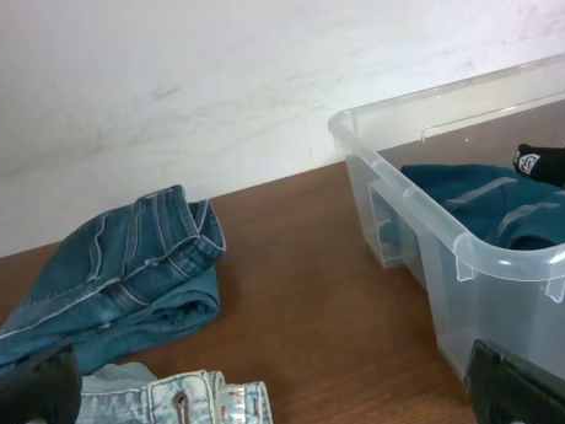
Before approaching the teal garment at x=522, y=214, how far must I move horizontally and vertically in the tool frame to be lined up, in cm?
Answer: Right: 17.1 cm; down: 4.4 cm.
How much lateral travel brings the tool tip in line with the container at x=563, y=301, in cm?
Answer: Right: 13.1 cm.
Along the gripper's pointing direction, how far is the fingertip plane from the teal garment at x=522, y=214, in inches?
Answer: Around 7.0 in.
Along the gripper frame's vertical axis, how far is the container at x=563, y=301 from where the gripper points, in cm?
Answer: Down: 3.9 cm.
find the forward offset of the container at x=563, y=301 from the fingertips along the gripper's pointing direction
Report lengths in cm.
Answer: Around 7.5 cm.
